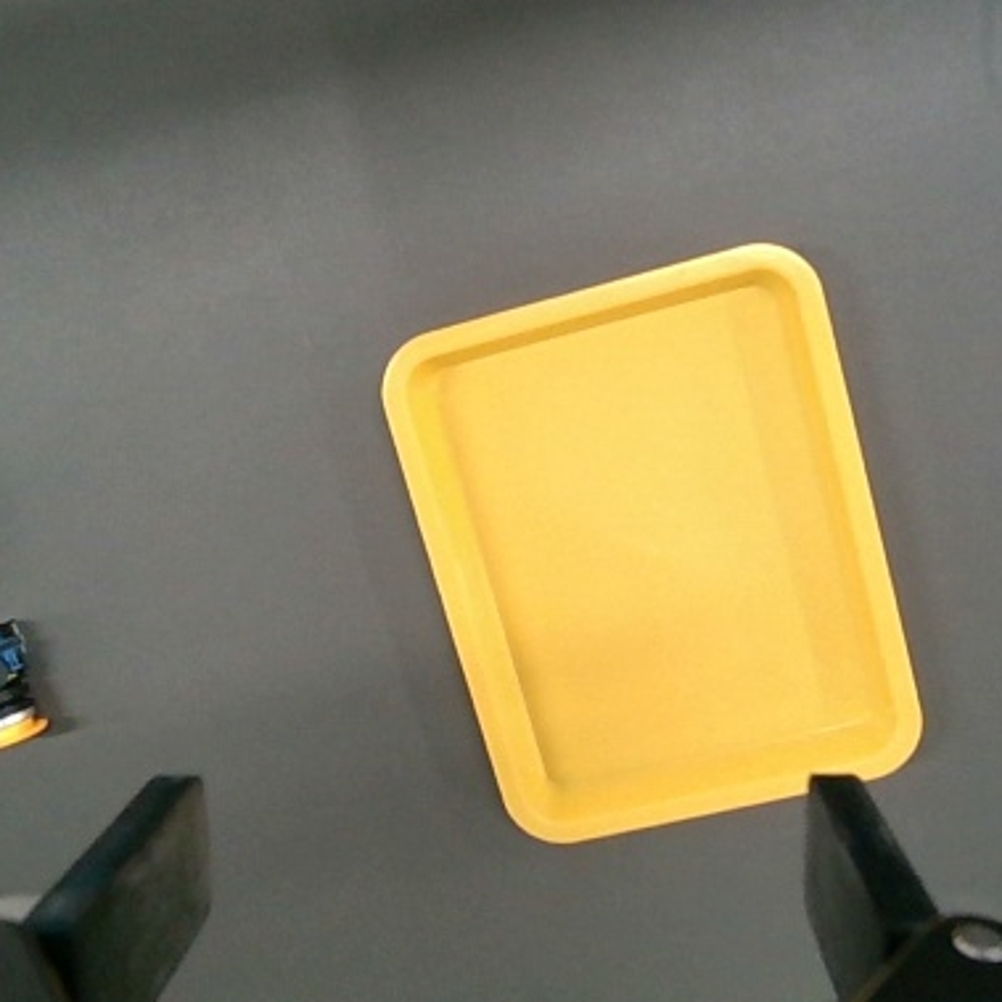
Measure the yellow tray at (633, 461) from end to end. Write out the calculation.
True size ≈ 33.5 cm
Endpoints: (589, 289), (715, 811)
Size in pixels = √((715 - 589)² + (811 - 289)²) = 537 px
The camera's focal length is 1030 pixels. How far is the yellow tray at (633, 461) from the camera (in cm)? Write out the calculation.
Depth = focal length × true size / size in pixels = 1030 × 33.5 / 537 = 64.3 cm
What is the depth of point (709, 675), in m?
0.654
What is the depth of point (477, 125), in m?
0.617
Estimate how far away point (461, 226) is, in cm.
62.8
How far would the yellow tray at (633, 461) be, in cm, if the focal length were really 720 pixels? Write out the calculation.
Depth = focal length × true size / size in pixels = 720 × 33.5 / 537 = 44.9 cm
